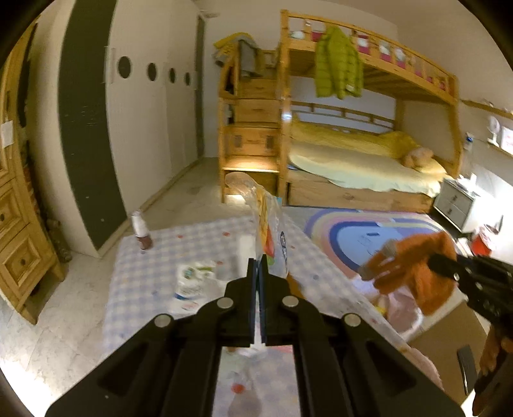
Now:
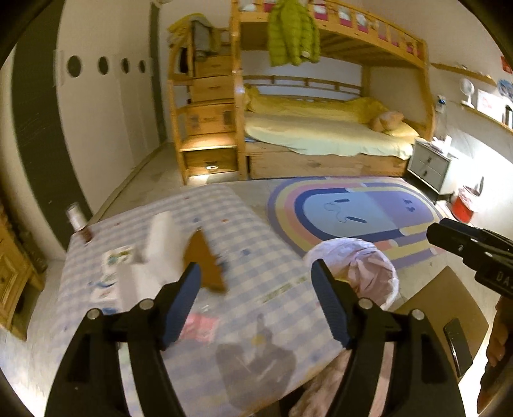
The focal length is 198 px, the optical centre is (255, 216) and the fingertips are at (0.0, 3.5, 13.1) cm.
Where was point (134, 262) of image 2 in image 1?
[218, 279]
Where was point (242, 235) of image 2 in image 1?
[310, 262]
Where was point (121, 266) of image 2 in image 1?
[206, 281]
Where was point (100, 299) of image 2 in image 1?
[184, 310]
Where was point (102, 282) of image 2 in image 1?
[180, 294]
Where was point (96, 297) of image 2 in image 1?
[177, 307]
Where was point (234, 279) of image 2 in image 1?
[309, 298]
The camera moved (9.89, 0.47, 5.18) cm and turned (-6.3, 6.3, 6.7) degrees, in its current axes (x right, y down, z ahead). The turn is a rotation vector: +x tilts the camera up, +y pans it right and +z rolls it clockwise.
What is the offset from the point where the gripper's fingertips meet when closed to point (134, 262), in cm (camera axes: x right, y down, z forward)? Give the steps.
Same point in image 1: (218, 279)
Lens distortion: too large to triangulate
Depth ≈ 25.7 cm
Right of the camera ≈ -18.6 cm
Down from the camera ≈ 7.0 cm
From the fingertips = (right, down, depth) - fingertips = (-18.6, 7.0, 25.7) - (0.0, 3.5, 13.1) = (-18.6, 3.5, 12.6) cm
Would closing now pinch that exact spot? no
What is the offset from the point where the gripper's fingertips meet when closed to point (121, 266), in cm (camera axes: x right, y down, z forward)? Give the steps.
Same point in image 1: (206, 281)
Lens distortion: too large to triangulate
Depth ≈ 22.2 cm
Right of the camera ≈ -18.7 cm
Down from the camera ≈ 6.9 cm
From the fingertips = (right, down, depth) - fingertips = (-18.7, 6.9, 22.2) - (0.0, 3.5, 13.1) = (-18.7, 3.4, 9.1) cm
Would closing now pinch that exact spot? no
